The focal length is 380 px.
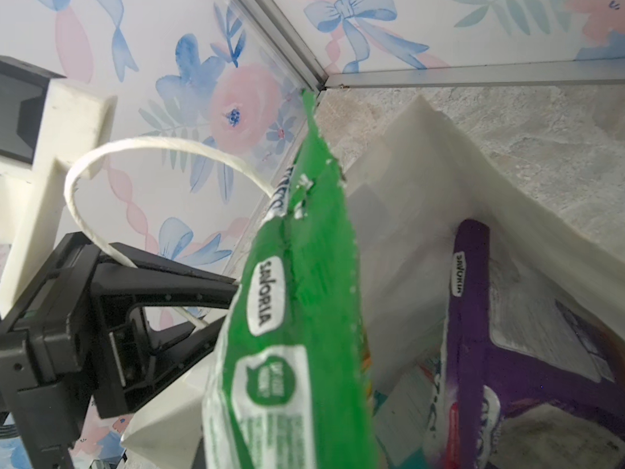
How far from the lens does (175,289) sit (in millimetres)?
160

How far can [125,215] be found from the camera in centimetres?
51.9

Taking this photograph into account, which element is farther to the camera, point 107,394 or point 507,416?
point 507,416

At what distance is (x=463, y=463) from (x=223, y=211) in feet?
1.698

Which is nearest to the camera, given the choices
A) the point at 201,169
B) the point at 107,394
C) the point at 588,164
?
the point at 107,394

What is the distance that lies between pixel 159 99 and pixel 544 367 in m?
0.509

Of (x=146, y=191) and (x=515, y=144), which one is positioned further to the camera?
(x=146, y=191)

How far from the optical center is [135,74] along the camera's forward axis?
48.7 centimetres

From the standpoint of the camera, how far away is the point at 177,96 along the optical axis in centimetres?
53.7

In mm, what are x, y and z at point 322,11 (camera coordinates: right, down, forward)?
(6, -292, 555)

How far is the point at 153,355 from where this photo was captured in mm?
180

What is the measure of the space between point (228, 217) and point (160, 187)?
136 mm

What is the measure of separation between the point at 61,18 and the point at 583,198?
56.4 centimetres

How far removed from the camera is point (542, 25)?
443mm

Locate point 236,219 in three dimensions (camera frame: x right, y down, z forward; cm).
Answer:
(-14.1, -2.4, 66.4)

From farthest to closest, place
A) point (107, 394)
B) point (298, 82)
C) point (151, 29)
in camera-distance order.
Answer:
point (298, 82) > point (151, 29) > point (107, 394)

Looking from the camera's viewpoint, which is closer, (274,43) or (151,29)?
(151,29)

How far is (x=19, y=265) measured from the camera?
0.426 feet

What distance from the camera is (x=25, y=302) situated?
5.13 inches

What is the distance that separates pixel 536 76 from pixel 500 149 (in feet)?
0.289

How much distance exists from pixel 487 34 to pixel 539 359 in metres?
0.377

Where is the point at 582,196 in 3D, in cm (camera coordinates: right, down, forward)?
(21.9, -3.0, 38.7)

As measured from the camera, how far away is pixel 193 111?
56.1 centimetres
